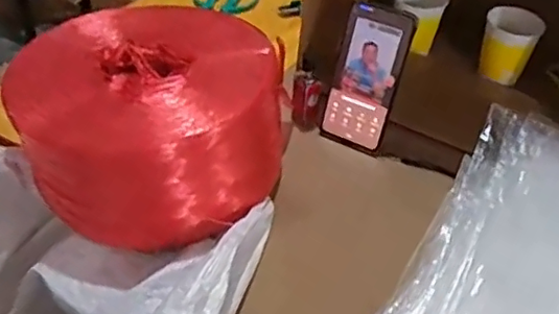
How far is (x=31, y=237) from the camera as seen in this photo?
26.97 inches

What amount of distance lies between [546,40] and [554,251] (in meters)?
0.43

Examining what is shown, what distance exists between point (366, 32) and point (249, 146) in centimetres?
19.6

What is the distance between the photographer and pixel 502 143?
0.59 meters

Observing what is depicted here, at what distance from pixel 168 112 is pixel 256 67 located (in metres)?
0.11

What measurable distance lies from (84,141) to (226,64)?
15.7 cm

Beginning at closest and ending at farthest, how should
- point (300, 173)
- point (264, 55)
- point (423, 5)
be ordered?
point (264, 55) < point (300, 173) < point (423, 5)

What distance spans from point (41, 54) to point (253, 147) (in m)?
0.24

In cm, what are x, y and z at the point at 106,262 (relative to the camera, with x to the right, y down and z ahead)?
(-16.2, 9.8, 58.0)

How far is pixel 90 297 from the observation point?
0.55 meters

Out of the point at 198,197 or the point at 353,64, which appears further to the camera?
the point at 353,64

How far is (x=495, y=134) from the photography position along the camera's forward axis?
1.961ft

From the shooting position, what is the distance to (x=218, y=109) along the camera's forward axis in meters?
0.56

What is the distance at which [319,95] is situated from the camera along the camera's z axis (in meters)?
0.73

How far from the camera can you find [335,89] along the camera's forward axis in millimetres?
709

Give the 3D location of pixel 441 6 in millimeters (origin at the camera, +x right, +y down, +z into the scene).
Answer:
(218, -202, 821)

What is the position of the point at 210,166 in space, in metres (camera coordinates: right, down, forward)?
(-0.064, 0.009, 0.569)

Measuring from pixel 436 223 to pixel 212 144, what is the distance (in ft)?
0.70

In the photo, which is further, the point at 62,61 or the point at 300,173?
the point at 300,173

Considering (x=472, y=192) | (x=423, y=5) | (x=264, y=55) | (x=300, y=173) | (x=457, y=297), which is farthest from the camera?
(x=423, y=5)

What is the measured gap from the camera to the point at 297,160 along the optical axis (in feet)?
2.43

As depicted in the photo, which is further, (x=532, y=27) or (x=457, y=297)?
(x=532, y=27)

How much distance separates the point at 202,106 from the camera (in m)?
0.56
